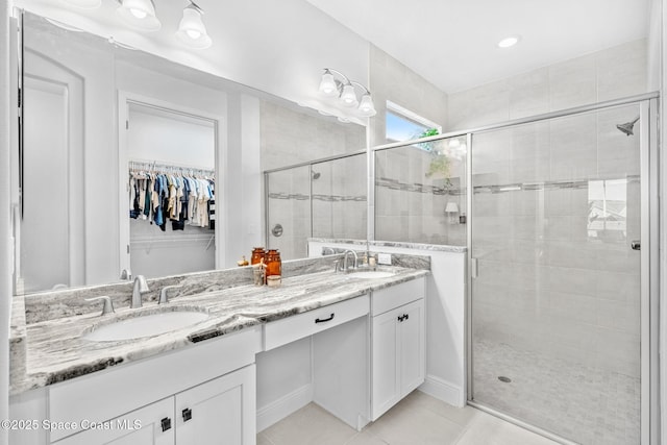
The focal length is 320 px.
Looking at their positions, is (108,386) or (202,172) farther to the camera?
(202,172)

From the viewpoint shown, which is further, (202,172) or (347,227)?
(347,227)

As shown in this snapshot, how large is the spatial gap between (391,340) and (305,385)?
639 millimetres

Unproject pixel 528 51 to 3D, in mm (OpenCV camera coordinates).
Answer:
(1583, -1384, 2609)

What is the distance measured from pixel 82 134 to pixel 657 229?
2493 millimetres

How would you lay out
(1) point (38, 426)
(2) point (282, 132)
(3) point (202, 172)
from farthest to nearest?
1. (2) point (282, 132)
2. (3) point (202, 172)
3. (1) point (38, 426)

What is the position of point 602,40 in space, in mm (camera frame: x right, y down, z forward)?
(2017, -1365, 2412)

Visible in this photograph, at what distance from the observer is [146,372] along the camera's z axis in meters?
0.91

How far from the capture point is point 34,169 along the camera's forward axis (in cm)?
113

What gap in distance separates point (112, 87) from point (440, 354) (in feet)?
7.46

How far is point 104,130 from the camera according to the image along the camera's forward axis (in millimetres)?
1278

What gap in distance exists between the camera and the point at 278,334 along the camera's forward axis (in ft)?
4.18

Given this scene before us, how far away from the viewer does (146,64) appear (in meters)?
1.39

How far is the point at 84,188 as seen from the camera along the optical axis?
48.8 inches

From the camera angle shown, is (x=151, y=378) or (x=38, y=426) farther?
(x=151, y=378)

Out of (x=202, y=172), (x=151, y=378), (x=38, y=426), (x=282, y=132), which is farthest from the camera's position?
(x=282, y=132)

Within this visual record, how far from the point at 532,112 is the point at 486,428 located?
101 inches

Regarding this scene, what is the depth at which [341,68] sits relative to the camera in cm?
236

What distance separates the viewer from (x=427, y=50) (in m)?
2.65

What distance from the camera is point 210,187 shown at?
5.22 ft

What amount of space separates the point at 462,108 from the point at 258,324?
309 cm

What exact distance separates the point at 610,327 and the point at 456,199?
1.10m

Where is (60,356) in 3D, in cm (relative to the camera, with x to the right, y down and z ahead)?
(-72, 35, 85)
